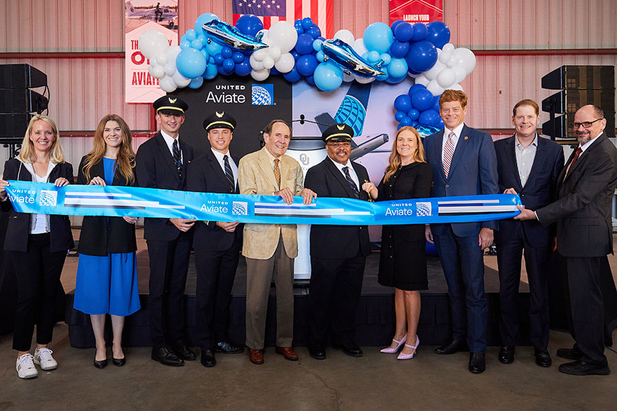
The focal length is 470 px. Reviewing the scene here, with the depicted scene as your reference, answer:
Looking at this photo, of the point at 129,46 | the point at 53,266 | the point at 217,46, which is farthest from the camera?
the point at 129,46

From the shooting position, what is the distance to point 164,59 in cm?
533

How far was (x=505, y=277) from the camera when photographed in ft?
10.0

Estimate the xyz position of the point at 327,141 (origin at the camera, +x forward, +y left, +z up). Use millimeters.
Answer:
(3045, -123, 418)

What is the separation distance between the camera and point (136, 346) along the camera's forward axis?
132 inches

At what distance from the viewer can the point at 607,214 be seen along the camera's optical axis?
9.41 feet

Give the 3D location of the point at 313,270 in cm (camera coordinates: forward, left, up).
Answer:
(308, -3, -43)

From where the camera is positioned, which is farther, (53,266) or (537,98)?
(537,98)

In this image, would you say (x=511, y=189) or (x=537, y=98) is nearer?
(x=511, y=189)

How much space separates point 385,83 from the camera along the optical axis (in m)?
5.70

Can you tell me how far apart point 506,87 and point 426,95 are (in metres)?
7.54

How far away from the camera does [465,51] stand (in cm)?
548

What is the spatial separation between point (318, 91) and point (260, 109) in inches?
31.3

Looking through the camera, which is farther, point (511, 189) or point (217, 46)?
point (217, 46)

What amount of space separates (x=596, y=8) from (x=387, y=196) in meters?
11.6

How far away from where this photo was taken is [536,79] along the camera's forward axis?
458 inches

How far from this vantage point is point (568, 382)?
2.77 m

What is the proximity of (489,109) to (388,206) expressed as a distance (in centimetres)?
986

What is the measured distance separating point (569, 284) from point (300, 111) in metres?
3.85

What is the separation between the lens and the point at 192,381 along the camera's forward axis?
277 cm

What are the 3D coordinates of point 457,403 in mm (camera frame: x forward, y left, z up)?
(2504, -799, -1060)

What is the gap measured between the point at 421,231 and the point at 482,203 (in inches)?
16.2

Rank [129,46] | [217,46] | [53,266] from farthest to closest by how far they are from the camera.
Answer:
[129,46], [217,46], [53,266]
